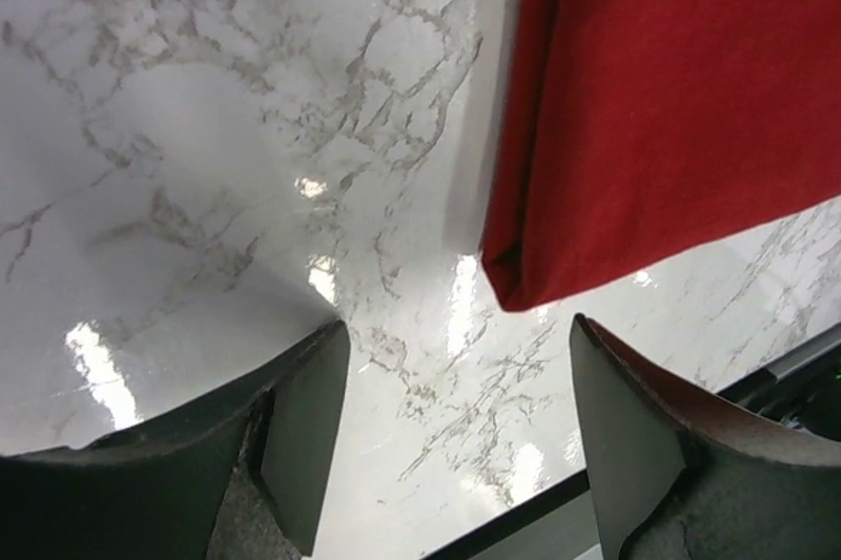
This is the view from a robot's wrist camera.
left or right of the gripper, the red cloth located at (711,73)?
I'd say right.
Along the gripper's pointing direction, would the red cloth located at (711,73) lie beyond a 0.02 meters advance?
yes
